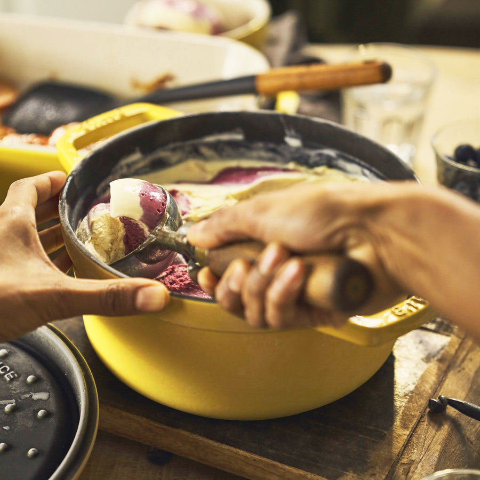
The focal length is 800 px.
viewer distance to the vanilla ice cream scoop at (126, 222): 18.1 inches
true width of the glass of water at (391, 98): 3.1 inches
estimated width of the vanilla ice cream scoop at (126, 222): 2.1 inches
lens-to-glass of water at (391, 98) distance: 29.5 inches
